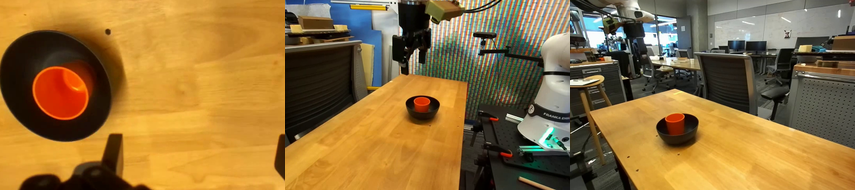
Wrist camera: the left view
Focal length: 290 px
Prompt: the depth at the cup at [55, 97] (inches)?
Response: 17.7 in

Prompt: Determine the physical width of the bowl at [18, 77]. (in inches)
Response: 6.7 in

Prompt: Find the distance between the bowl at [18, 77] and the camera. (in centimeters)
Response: 44.8 cm

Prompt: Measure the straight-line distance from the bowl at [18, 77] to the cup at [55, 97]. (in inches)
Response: 2.6 in

